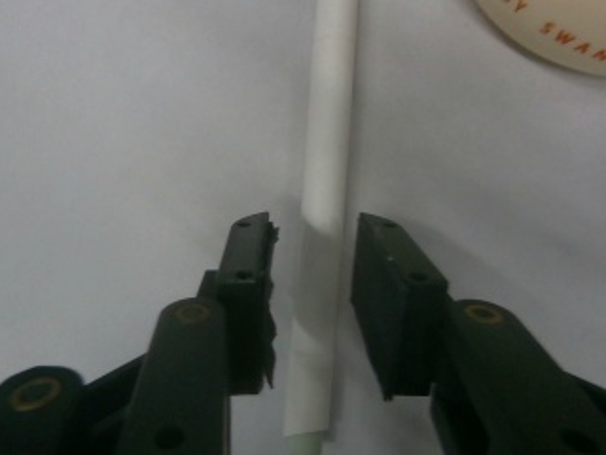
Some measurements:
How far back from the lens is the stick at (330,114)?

0.122 meters.

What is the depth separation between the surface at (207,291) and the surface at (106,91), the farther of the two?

0.056 meters.

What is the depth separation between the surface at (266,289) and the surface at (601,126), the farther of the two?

0.047 meters.

